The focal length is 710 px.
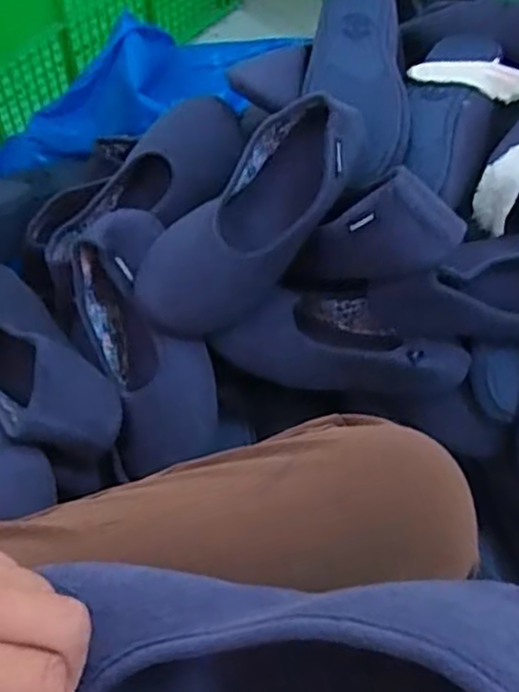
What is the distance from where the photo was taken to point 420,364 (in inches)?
23.94

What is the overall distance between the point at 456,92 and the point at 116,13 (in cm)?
59.3

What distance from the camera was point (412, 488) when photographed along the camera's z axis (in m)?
0.313

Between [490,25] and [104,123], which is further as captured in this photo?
[104,123]

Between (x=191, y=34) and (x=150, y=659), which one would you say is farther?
(x=191, y=34)

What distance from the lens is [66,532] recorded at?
314mm

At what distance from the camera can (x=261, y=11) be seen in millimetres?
1255

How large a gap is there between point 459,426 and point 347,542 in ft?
1.259

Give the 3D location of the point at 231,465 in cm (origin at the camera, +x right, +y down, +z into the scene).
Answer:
(-1.4, 5.8, 34.1)

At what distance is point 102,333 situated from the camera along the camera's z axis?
64.1cm

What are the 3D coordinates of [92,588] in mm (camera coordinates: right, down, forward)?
(-66, 95, 271)

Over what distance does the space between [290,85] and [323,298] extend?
220mm

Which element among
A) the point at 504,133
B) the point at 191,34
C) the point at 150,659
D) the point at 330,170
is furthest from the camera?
the point at 191,34

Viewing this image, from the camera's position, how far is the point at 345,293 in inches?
26.17

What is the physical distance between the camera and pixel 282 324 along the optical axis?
63.3cm

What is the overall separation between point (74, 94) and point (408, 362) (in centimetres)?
69.5

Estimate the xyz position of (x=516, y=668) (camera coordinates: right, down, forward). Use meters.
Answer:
(0.077, 0.097, 0.204)

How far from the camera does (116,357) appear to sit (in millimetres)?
650

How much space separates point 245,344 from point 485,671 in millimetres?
441

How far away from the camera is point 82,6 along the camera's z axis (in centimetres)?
101.9

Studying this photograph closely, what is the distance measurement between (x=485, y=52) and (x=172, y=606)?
0.635 metres

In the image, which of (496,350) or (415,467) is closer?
(415,467)

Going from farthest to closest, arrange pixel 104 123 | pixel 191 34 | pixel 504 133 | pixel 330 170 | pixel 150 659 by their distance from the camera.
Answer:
pixel 191 34
pixel 104 123
pixel 504 133
pixel 330 170
pixel 150 659
